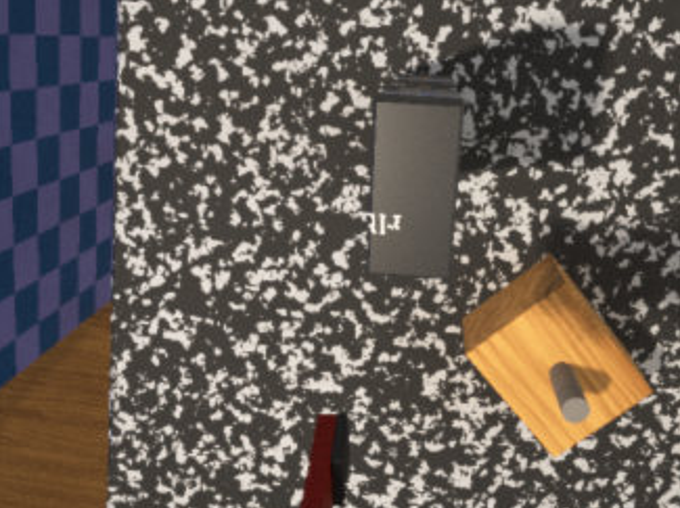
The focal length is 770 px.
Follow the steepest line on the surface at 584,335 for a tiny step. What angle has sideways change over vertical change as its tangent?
90 deg
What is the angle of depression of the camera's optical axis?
74 deg
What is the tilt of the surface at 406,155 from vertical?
90 deg
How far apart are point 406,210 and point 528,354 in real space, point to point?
15.0 centimetres
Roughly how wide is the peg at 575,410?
1.0 centimetres
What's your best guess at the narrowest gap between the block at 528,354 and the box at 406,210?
5.8 centimetres
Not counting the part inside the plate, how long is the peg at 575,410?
3.4 centimetres
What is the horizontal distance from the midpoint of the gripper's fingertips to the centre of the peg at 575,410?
6.1 centimetres
